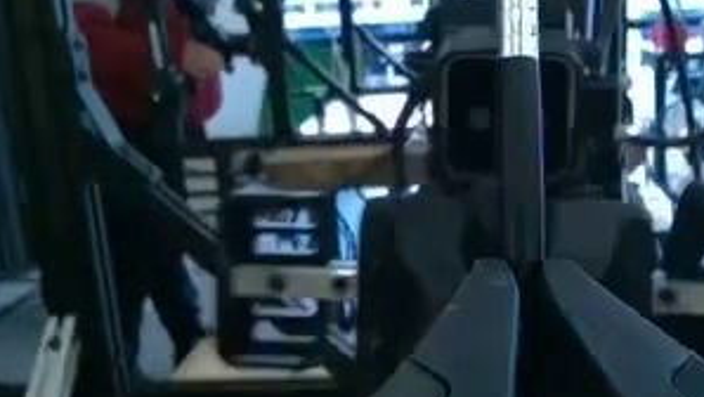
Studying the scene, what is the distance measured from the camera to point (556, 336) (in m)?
0.09

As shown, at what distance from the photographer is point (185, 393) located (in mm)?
618

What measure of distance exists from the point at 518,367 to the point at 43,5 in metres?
0.50

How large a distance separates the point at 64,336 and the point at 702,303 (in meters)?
0.45

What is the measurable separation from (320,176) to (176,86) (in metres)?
0.39

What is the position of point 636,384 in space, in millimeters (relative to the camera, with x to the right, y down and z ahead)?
(26, 17, 68)

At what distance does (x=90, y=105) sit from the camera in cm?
53.2

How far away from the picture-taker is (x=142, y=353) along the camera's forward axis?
65.7 cm

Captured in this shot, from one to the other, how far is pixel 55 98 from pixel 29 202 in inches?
2.86

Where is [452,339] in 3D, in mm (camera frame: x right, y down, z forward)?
(11, 15, 80)

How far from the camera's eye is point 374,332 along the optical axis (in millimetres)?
226

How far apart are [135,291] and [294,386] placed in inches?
5.39

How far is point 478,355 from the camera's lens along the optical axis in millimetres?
75

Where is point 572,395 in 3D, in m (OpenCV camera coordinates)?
(0.024, 0.021, 0.082)

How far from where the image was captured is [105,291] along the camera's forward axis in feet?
1.84

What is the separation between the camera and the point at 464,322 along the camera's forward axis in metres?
0.08

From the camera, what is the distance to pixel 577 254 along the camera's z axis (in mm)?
205

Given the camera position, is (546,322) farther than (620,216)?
No

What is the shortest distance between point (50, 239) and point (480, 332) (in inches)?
20.14
